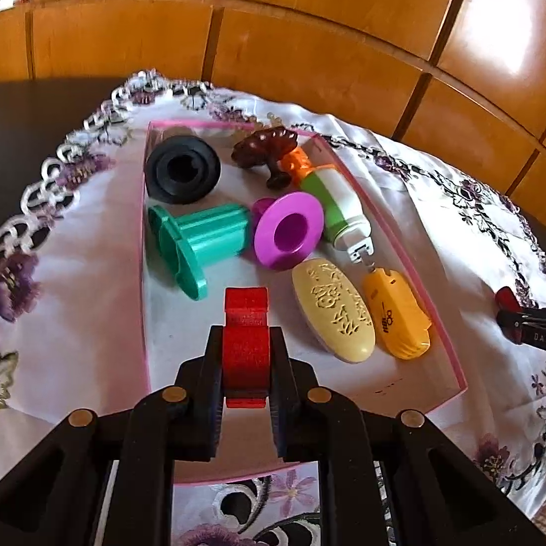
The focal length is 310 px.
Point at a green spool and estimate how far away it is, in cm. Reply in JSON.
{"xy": [195, 240], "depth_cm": 18.3}
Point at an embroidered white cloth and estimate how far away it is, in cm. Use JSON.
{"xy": [26, 350], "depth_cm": 14.5}
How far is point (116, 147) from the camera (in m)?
0.291
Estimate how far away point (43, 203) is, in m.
0.225
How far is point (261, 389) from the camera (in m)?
0.092
